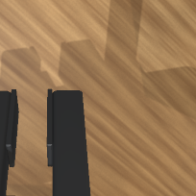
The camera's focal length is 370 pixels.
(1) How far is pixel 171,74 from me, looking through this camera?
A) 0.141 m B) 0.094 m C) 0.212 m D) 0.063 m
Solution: C) 0.212 m
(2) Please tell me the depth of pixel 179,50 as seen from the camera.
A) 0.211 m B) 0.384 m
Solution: A) 0.211 m
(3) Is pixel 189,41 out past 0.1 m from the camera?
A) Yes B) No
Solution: A) Yes
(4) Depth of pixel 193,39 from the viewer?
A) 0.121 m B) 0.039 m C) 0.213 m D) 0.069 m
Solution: C) 0.213 m
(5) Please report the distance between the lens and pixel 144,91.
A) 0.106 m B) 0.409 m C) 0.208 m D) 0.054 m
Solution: C) 0.208 m
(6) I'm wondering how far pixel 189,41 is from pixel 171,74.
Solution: 0.021 m
